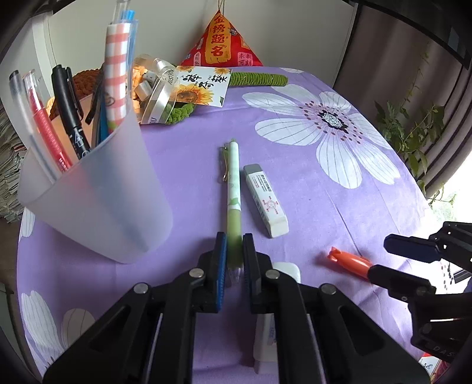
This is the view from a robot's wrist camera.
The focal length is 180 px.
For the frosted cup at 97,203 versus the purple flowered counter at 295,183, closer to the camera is the frosted cup.
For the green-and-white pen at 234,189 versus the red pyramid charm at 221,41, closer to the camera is the green-and-white pen.
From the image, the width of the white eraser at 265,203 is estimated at 17 mm.
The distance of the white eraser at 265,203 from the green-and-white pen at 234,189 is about 28 mm.
